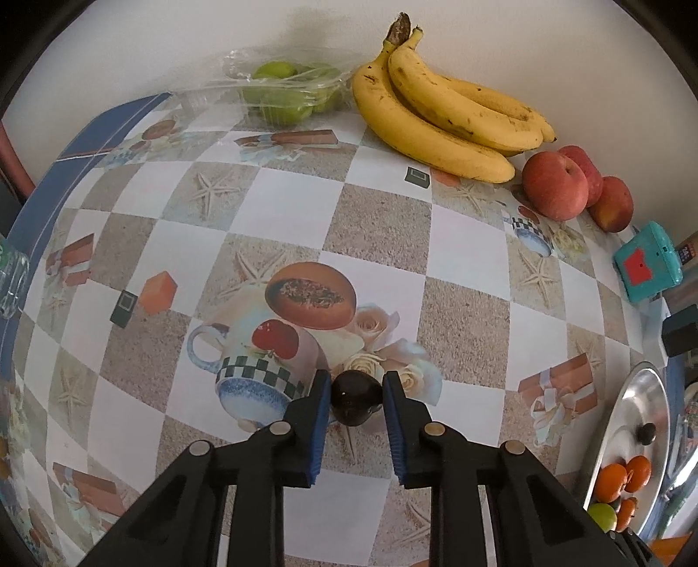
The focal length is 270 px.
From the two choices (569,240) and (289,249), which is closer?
(289,249)

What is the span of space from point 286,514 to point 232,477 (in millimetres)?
76

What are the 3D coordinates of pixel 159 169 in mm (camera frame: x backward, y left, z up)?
(-170, 175, 124)

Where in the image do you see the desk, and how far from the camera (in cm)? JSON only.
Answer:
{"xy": [279, 209], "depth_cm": 16.8}

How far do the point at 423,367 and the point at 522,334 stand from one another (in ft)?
0.26

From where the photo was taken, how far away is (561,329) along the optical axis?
0.17 meters

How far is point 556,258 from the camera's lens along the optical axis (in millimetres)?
188

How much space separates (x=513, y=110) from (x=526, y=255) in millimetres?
152

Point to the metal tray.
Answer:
(627, 419)

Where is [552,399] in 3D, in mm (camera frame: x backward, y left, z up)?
(-145, -143, -67)

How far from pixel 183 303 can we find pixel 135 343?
0.146 ft

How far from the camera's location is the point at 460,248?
6.82 inches

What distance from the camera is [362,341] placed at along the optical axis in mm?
147

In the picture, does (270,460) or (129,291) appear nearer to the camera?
(270,460)

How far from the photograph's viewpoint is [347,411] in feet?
0.39

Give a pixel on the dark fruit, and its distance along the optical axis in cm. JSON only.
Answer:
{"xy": [354, 403], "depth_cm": 11.6}

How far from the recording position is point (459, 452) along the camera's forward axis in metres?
0.06

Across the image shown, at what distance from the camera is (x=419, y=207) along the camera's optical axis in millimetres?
181

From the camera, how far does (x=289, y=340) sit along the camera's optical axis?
0.468ft
